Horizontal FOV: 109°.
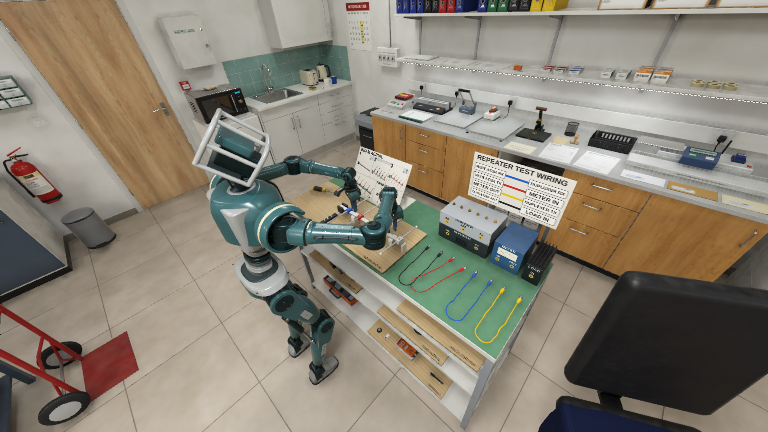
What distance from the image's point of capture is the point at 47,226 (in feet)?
8.814

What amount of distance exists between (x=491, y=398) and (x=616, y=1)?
2.515 meters

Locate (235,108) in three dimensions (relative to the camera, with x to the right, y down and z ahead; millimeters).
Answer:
(-1718, -1244, 3182)

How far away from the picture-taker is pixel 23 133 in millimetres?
2454

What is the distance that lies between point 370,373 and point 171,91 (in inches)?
140.45

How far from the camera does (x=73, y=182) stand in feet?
9.194

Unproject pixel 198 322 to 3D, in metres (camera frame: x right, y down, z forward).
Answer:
(-1.419, 0.814, 2.103)

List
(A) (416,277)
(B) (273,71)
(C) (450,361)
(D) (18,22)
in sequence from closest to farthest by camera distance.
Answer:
(A) (416,277) → (C) (450,361) → (D) (18,22) → (B) (273,71)

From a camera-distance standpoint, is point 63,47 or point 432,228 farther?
point 63,47

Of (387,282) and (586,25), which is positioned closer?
(387,282)

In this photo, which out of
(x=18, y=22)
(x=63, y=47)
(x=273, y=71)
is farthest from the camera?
(x=273, y=71)

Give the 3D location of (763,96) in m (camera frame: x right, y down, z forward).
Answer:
(2.057, -0.648, 1.491)

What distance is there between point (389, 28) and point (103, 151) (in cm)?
335.7

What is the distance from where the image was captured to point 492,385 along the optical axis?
166.1 cm

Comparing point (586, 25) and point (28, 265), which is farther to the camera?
point (28, 265)

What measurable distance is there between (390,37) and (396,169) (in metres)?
2.436

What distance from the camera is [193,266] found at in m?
2.563

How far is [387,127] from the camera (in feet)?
9.943

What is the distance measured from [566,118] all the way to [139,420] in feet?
12.333

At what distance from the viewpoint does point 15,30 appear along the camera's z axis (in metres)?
2.230

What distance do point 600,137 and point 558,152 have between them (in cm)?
47.2

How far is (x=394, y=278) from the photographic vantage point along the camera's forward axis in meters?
1.258

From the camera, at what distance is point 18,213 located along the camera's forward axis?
7.619ft
